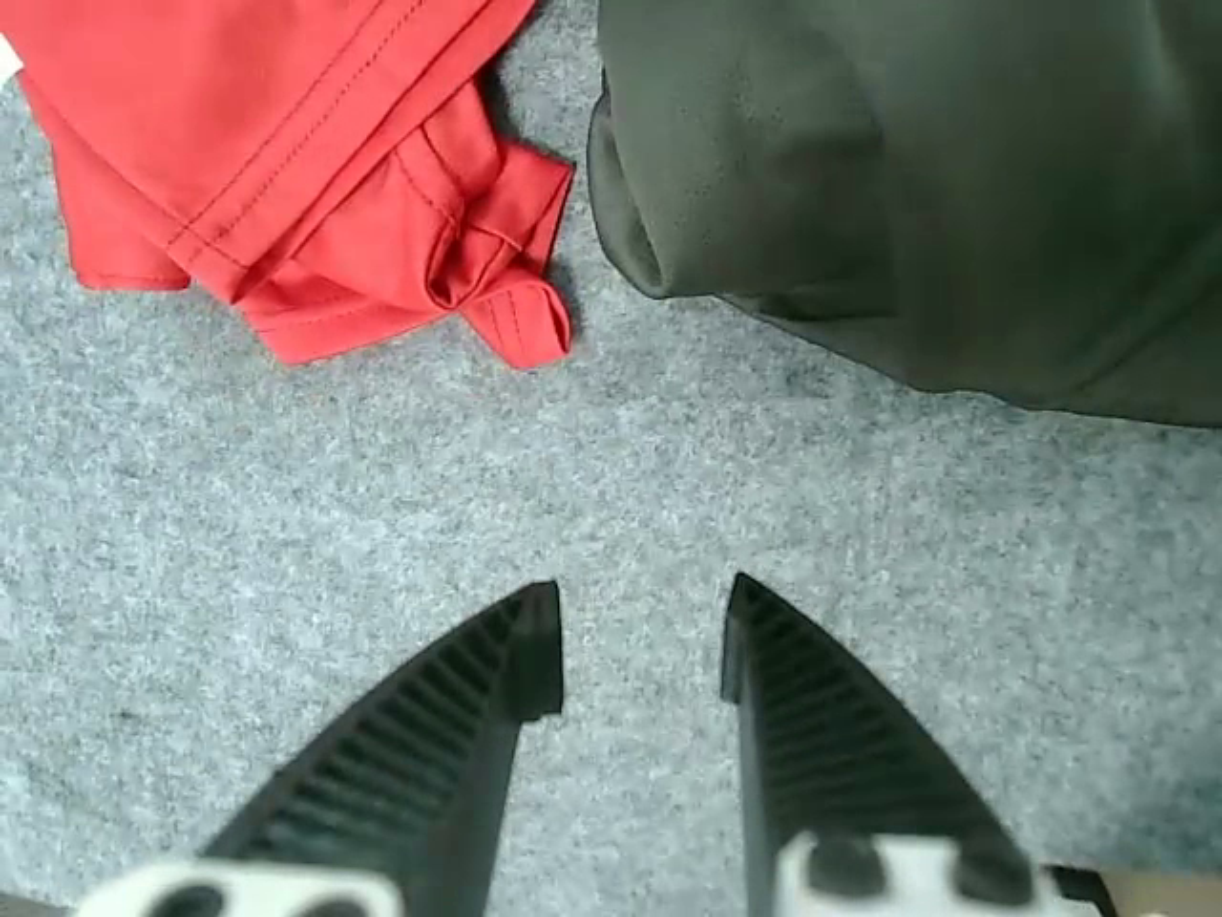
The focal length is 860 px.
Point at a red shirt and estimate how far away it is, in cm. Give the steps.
Position in the image: (308, 155)
Opposite edges: (58, 184), (568, 184)
Apparent span = 568 - 58 = 510 px
Actual span ≈ 12.4 cm
Distance from the camera = focal length * actual span / apparent span = 860 * 12.4 / 510 = 20.9 cm
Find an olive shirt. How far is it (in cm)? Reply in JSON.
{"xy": [917, 172], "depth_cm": 15.3}
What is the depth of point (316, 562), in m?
0.256
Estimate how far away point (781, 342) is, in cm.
21.7
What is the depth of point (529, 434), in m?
0.235
